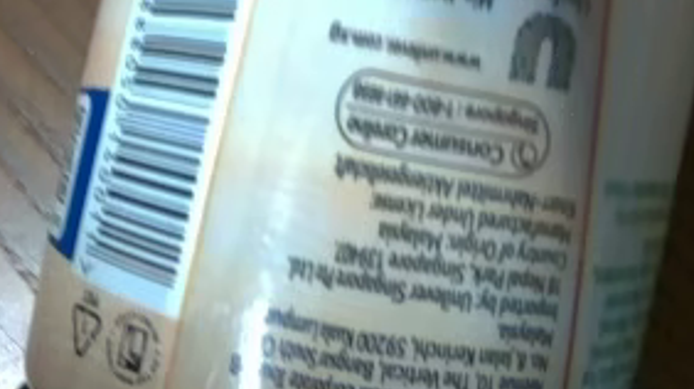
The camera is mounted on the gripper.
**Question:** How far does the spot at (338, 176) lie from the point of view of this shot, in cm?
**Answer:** 6.3

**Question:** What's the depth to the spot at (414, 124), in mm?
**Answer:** 63

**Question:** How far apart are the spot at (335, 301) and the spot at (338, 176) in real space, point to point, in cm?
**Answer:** 1.0

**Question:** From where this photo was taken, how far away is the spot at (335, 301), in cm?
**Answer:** 6.3

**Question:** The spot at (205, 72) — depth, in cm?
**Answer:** 6.7

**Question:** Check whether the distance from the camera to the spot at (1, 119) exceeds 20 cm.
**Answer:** No.

